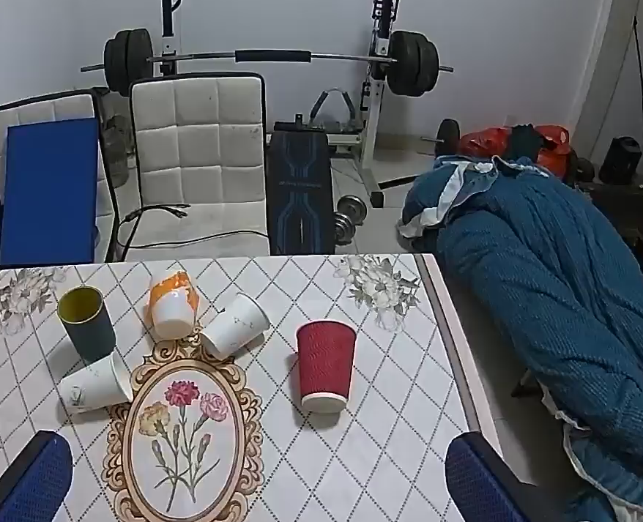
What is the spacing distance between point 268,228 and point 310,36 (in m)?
1.297

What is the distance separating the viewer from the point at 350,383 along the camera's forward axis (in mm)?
598

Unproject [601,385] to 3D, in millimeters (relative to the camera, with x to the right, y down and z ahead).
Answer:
(791, 315, 1047)

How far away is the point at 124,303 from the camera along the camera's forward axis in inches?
27.96

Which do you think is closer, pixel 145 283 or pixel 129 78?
pixel 145 283

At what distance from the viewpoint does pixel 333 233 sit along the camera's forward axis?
6.078 feet

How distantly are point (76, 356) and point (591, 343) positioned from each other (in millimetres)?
1312

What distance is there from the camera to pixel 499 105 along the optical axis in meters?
2.542

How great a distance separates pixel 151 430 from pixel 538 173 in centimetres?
191.0

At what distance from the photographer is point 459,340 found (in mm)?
730

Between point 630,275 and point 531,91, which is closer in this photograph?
point 630,275

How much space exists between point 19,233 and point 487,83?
8.176 ft

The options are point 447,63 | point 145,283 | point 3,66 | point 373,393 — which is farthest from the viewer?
point 447,63

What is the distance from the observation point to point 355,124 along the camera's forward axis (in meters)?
2.443

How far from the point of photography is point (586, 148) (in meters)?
2.766

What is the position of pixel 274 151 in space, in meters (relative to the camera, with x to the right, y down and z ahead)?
(-0.218, -0.531, 2.133)

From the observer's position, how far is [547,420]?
4.674 ft
